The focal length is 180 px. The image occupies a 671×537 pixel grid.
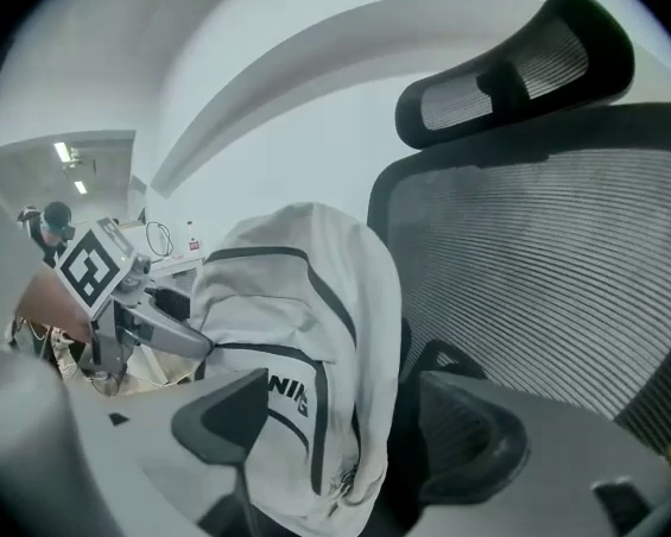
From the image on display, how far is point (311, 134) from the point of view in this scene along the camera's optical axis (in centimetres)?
48.9

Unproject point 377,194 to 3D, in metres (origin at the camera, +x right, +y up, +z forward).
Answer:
(0.089, 0.162, 0.369)

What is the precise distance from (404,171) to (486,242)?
0.212 m

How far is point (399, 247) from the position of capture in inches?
12.61

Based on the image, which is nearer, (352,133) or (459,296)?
(459,296)

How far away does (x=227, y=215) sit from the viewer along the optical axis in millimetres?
803

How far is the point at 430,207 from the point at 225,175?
0.930 metres

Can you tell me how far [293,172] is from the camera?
0.553 m

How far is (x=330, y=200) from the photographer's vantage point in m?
0.508

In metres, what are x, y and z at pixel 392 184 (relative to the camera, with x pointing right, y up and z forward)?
(0.115, 0.173, 0.340)

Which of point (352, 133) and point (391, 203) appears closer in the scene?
point (391, 203)

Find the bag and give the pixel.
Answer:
[306, 365]

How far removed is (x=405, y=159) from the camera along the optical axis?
0.981ft

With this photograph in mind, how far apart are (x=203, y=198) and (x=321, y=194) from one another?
0.863m

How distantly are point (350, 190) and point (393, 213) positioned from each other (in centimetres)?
18.0

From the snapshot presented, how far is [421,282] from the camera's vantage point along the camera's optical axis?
0.263 meters

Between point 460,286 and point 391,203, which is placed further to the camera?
point 391,203

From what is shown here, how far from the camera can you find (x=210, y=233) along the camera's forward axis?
92.7cm
